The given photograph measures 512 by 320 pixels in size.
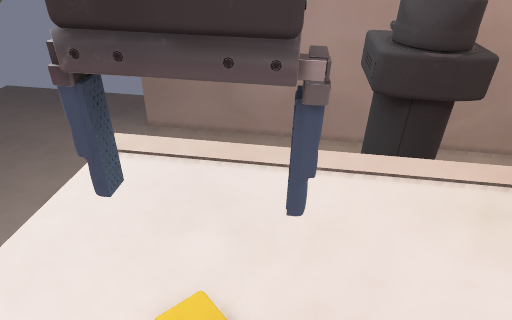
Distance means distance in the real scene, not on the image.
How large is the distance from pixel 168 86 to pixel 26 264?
1865mm

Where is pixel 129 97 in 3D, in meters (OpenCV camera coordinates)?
(-0.970, -0.479, 2.660)

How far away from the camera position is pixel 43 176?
1745mm

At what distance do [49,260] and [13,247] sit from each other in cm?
4.8

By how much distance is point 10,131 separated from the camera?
7.040ft

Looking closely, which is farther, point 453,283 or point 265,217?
point 265,217

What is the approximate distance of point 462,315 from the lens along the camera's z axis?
0.304m

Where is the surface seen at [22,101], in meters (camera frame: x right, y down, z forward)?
(-1.714, -0.429, 2.547)

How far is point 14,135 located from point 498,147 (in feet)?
9.448

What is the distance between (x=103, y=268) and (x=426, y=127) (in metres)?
0.666

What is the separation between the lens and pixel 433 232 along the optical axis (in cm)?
39.2

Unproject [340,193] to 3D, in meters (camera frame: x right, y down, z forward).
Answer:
(0.110, 0.044, 0.451)

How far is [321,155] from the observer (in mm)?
522

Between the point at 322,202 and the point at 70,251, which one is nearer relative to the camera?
the point at 70,251

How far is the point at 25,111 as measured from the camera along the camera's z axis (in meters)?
2.400

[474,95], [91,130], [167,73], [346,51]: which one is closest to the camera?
[167,73]

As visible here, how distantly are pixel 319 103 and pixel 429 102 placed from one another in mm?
632

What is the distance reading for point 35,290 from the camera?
0.316m

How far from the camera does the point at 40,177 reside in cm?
173.7

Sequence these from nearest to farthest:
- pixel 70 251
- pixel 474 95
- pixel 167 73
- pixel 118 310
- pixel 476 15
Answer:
pixel 167 73 < pixel 118 310 < pixel 70 251 < pixel 476 15 < pixel 474 95

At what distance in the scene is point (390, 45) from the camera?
2.245 feet

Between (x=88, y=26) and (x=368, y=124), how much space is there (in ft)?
2.481

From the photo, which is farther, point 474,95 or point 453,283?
point 474,95
